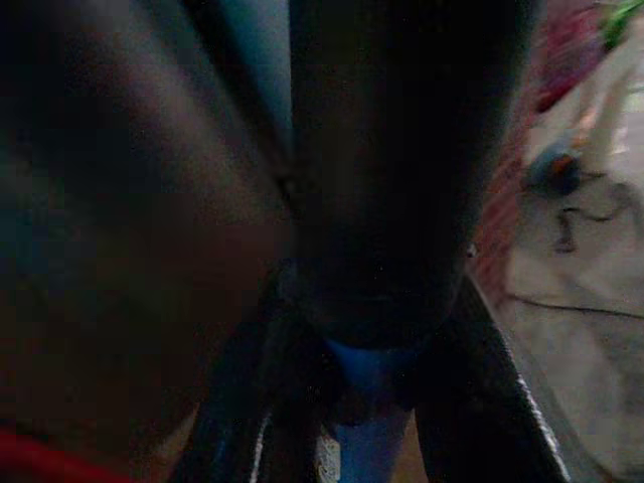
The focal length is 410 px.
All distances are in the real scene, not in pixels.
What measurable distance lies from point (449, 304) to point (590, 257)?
1.010 m

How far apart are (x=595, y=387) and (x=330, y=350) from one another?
922 millimetres

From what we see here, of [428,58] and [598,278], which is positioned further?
[598,278]

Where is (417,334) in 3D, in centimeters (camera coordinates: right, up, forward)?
(1.4, -1.5, 6.2)

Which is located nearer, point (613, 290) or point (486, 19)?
point (486, 19)

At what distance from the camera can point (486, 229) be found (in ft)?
1.987

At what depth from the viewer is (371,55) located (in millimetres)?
53

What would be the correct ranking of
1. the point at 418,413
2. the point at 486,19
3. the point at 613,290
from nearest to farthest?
the point at 486,19 → the point at 418,413 → the point at 613,290

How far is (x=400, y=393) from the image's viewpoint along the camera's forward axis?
0.232 ft

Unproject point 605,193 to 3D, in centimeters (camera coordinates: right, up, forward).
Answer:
(68.2, 11.1, 97.5)

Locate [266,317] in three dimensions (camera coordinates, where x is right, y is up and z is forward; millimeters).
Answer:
(-9, -12, 63)

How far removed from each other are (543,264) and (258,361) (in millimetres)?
999

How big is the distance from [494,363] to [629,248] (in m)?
1.044

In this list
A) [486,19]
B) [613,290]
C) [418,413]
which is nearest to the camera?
[486,19]

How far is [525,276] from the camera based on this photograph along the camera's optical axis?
0.913 metres

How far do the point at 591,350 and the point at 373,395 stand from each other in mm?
924

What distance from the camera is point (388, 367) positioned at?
6.5cm

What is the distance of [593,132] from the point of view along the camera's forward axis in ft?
2.962

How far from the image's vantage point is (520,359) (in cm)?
6.1

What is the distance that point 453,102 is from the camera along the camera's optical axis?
0.056 meters

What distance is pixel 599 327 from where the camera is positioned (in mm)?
819
